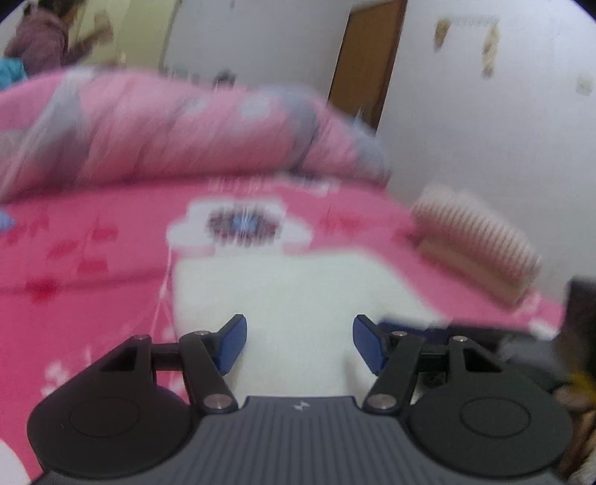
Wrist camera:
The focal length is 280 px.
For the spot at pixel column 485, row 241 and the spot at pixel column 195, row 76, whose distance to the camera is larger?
spot at pixel column 195, row 76
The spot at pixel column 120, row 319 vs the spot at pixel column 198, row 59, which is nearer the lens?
spot at pixel column 120, row 319
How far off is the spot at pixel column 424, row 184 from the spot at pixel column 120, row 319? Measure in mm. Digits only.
1778
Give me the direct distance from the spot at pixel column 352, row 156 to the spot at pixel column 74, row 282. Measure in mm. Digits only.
851
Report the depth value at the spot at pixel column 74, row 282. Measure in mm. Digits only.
235
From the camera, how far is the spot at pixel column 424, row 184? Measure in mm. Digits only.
1615
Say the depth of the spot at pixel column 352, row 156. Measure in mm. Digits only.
874
